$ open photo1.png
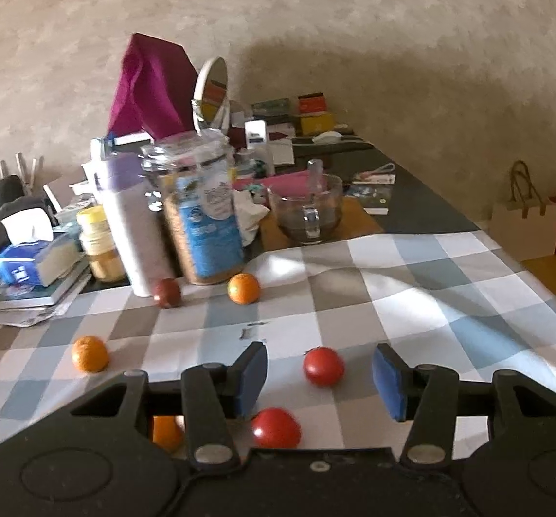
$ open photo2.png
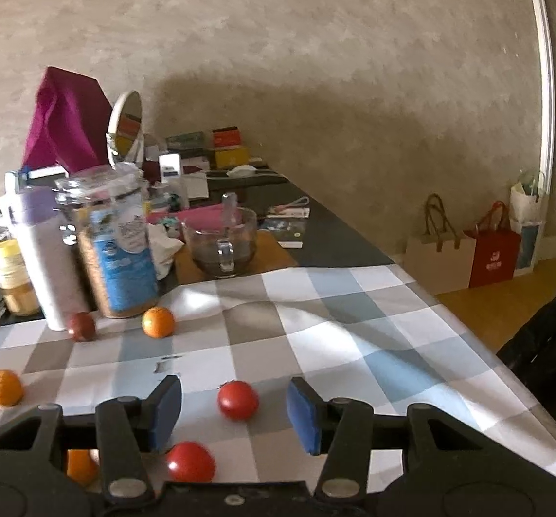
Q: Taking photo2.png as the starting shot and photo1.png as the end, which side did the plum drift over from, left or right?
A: left
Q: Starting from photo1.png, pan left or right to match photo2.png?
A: right
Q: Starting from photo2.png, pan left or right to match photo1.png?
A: left
